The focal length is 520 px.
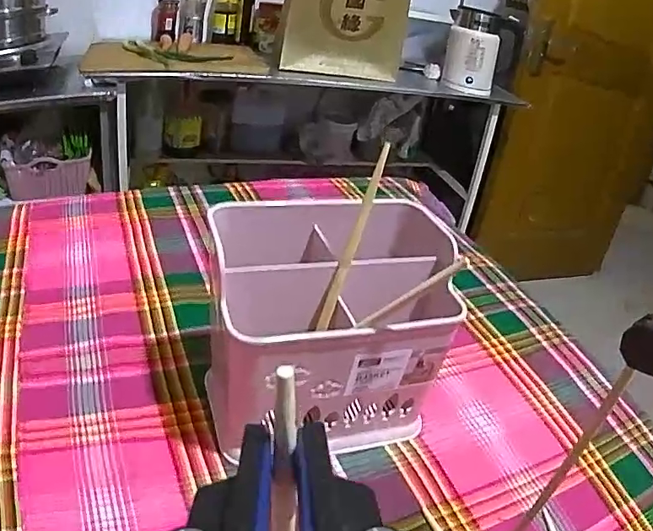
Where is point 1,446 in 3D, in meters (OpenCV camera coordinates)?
(-0.218, 0.119, 0.284)

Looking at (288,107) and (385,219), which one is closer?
(385,219)

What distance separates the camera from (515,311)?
0.51 meters

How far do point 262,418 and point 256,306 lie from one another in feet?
0.22

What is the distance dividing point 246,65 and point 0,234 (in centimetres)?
79.1

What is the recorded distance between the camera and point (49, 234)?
50.5 centimetres

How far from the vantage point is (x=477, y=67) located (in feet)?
4.24

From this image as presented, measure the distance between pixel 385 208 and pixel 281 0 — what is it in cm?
137.3

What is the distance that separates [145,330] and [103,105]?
0.84 m

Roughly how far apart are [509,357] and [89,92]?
3.269 ft

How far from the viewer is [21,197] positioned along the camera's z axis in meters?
1.10

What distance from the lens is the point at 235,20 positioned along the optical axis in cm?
140.7

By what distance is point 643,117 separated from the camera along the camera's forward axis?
5.671ft

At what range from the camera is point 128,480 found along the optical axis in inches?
11.39

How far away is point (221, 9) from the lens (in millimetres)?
1387

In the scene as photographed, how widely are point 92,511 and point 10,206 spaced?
1.404 feet

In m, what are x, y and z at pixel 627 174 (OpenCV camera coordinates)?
(1.251, -0.394, 1.873)

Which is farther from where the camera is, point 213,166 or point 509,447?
point 213,166

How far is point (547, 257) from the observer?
6.343 feet

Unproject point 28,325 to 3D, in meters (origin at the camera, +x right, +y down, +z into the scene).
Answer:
(-0.251, 0.048, 0.385)

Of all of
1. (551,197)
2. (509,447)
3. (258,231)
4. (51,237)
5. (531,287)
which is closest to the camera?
(258,231)

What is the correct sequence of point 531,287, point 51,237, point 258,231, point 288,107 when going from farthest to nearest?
point 531,287 → point 288,107 → point 51,237 → point 258,231

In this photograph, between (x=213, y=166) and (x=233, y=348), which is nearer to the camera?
(x=233, y=348)
